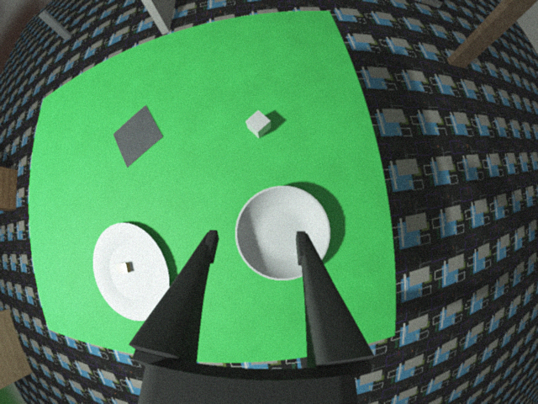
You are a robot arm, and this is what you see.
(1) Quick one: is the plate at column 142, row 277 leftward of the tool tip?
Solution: yes
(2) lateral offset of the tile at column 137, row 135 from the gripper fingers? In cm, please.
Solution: left 27.7 cm
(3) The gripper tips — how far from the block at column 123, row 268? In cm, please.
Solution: about 37.3 cm
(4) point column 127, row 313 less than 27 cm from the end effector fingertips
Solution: no
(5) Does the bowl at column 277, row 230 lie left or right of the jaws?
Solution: right
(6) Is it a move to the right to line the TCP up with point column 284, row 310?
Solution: yes
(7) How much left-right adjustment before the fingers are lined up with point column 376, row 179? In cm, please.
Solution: right 20.6 cm
